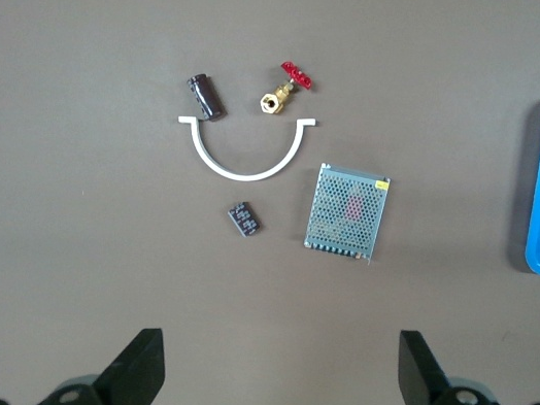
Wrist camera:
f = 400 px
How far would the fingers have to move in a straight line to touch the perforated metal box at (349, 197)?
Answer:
Approx. 424 mm.
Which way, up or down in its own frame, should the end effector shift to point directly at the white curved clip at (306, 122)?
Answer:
Up.
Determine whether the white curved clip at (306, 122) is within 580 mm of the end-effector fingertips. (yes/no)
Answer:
Yes.
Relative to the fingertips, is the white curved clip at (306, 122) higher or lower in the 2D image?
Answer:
Higher.
